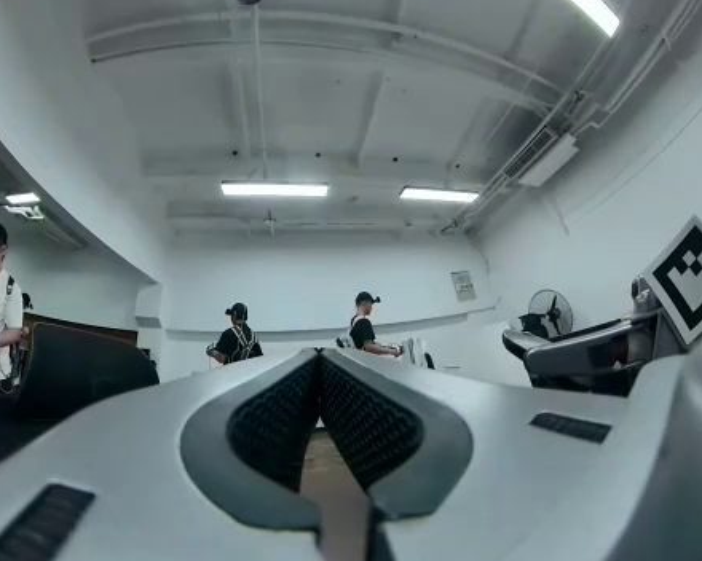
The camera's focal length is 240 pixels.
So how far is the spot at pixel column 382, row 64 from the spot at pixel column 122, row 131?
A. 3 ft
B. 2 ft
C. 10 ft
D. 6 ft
C. 10 ft
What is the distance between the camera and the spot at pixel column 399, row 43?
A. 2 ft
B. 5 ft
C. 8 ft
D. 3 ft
B. 5 ft
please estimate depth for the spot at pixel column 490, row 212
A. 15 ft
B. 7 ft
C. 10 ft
A. 15 ft
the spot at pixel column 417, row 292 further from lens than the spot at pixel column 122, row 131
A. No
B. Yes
B. Yes
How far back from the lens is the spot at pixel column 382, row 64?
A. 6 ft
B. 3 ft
A. 6 ft
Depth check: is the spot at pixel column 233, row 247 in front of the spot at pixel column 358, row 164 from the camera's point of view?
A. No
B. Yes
A. No
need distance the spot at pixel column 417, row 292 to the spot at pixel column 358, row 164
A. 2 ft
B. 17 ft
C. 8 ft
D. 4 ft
C. 8 ft
